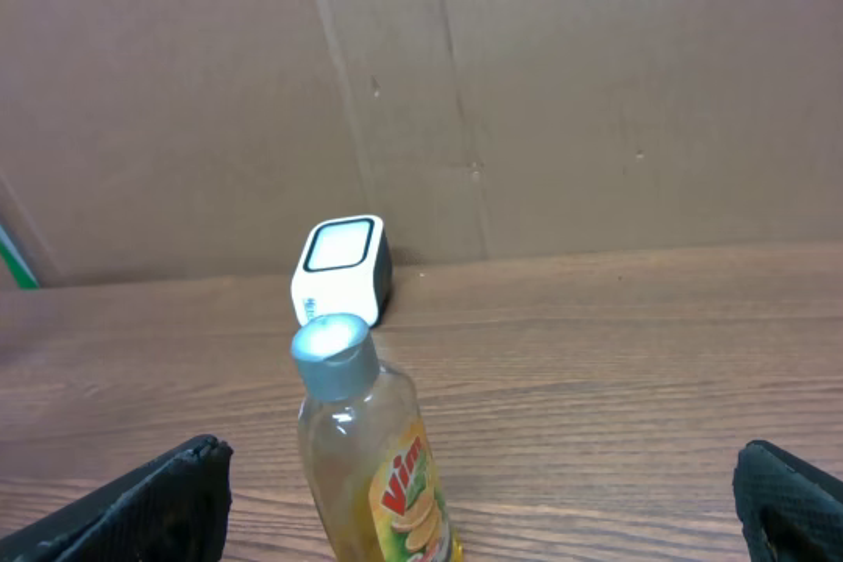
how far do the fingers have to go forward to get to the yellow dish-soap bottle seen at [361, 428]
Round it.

Roughly 9 cm ahead of the tips.

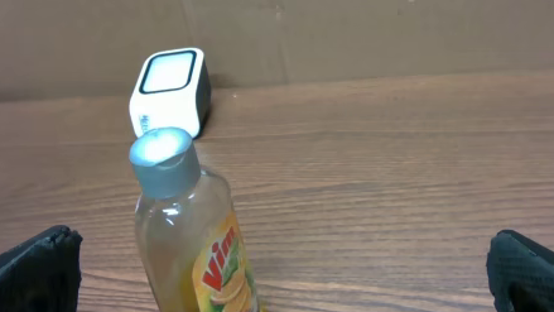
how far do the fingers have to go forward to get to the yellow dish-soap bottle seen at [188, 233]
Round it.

Roughly 9 cm ahead of the tips.

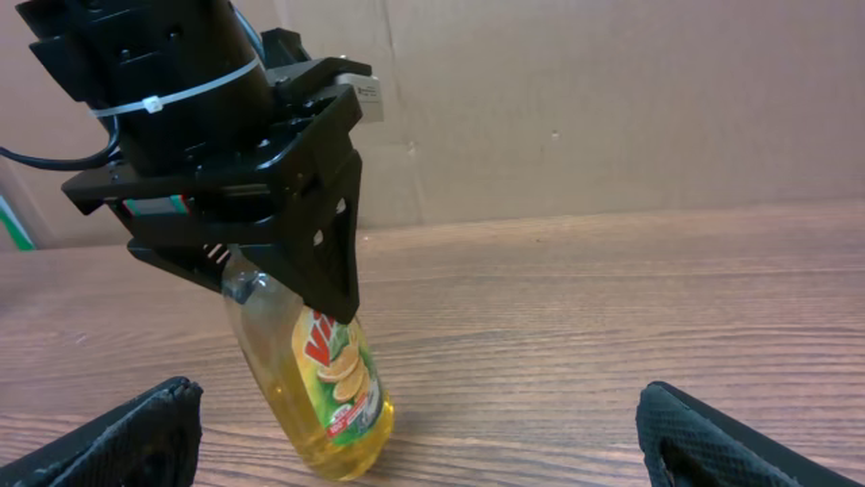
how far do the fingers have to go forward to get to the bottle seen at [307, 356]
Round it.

Roughly 9 cm ahead of the tips.

